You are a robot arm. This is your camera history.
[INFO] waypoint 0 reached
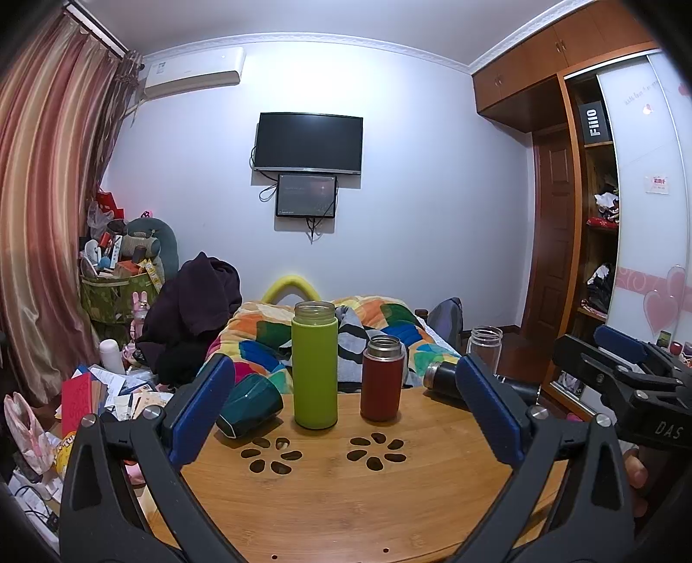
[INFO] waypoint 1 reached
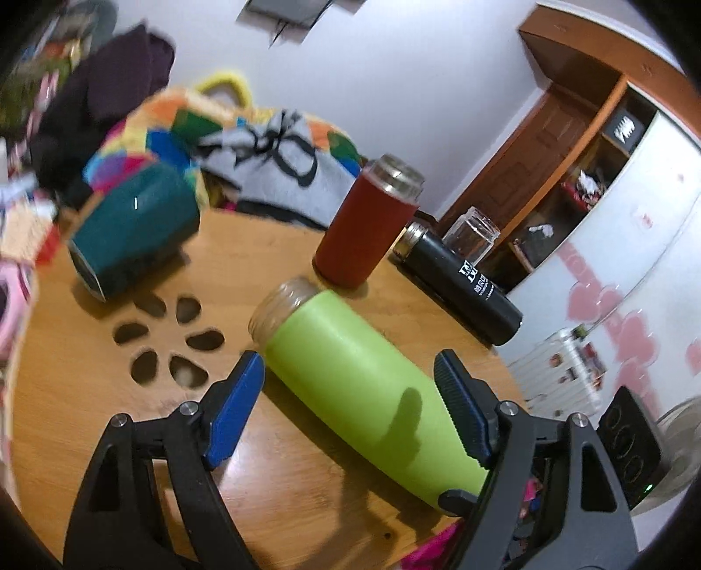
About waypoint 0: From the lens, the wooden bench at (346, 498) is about 0.21 m away.
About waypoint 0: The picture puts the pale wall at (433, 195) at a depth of 1.92 m.
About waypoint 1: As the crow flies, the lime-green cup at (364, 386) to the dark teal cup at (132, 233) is 0.16 m.
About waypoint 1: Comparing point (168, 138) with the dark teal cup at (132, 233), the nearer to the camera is the dark teal cup at (132, 233).
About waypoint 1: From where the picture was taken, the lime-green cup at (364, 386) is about 0.13 m away.
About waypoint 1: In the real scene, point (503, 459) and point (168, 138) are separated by 0.71 m, point to point.
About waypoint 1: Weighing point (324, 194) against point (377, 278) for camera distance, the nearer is point (377, 278).
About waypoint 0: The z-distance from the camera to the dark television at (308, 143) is 1.64 m.
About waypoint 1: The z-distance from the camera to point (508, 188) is 1.95 m.
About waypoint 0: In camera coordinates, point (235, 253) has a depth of 1.76 m.
